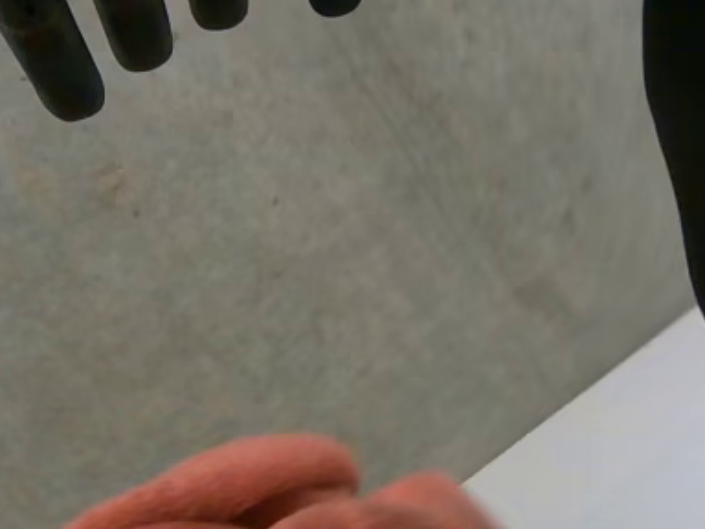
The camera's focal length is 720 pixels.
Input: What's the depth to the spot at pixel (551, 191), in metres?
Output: 0.709 m.
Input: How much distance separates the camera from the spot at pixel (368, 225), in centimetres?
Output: 67.3 cm.
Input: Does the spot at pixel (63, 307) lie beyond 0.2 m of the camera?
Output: Yes.
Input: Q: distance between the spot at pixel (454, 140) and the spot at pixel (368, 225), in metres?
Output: 0.118 m.
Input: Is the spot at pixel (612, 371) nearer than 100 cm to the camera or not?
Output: Yes.
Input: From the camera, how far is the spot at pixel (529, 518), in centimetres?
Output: 55.5 cm.
